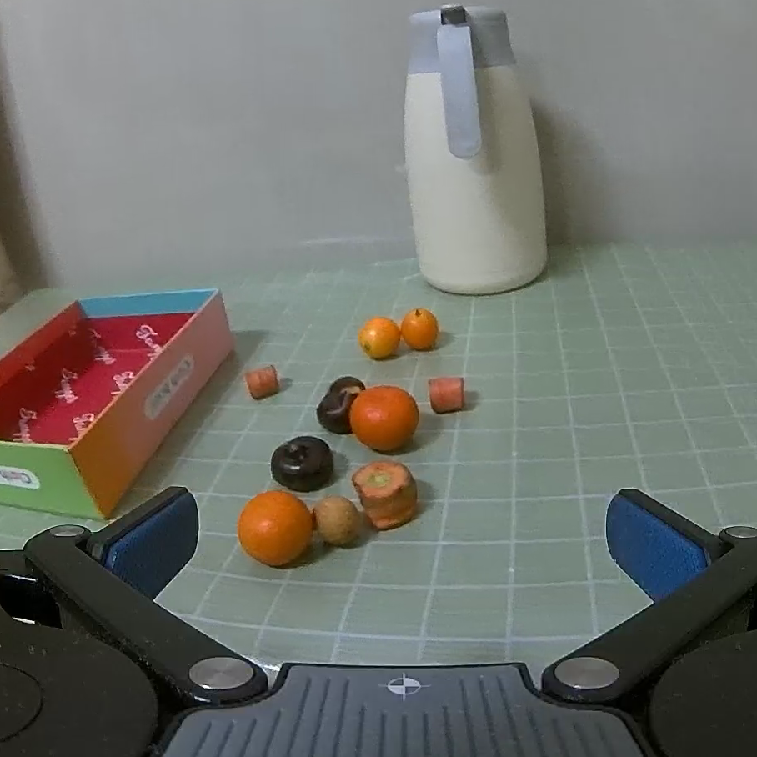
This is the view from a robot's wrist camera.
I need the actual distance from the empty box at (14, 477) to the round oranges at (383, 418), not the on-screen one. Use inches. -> 9.6
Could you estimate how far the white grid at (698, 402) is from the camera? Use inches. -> 15.0
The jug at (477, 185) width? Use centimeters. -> 12.2
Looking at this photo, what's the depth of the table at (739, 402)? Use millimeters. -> 374
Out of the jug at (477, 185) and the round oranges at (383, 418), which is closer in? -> round oranges
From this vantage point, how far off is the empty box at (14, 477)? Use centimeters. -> 34.4
